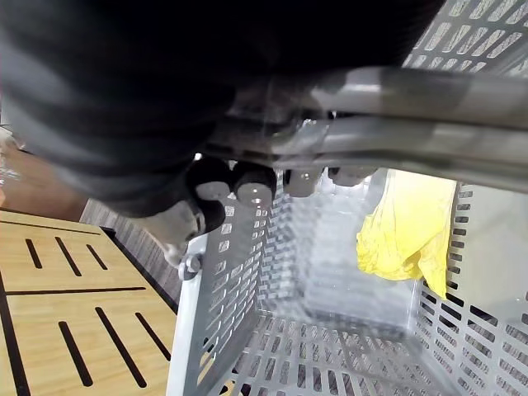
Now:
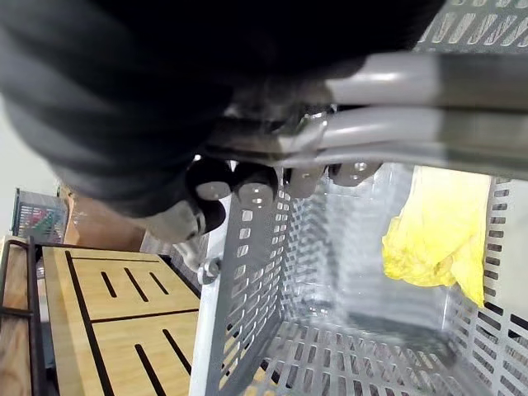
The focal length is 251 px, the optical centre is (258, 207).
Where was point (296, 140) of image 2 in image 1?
moved
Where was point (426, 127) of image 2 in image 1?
moved
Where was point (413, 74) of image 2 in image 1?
moved
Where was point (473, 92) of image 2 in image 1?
on the gripper
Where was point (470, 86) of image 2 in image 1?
on the gripper
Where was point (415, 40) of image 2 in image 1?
on the gripper
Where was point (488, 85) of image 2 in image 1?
on the gripper
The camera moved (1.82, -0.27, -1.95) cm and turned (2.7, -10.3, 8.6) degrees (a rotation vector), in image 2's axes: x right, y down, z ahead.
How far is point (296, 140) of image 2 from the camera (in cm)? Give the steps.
In image 1: it moved, so can't triangulate
Estimated depth ~ 7.1 cm
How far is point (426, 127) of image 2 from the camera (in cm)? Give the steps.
In image 1: it moved, so can't triangulate
Estimated depth ~ 5.9 cm
